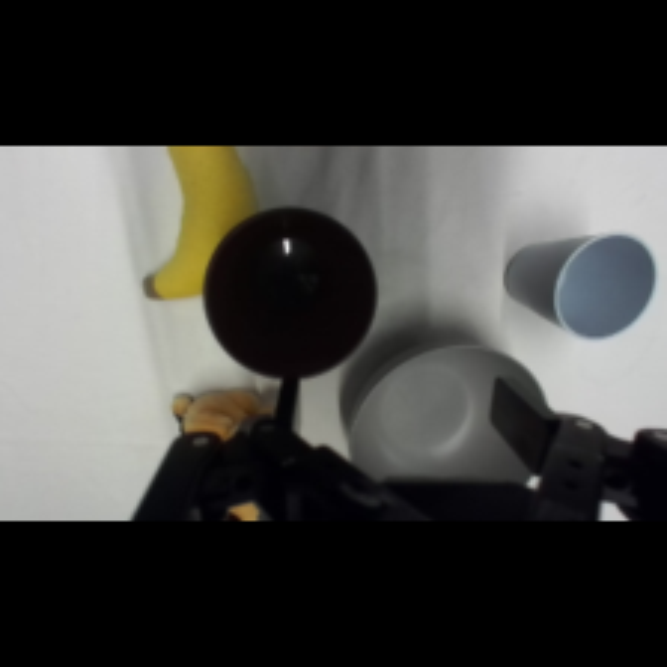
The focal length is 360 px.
- camera depth of the surface at column 84, row 430: 34 cm
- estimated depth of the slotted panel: no slotted panel in view
- grey bowl (x, y): column 433, row 409
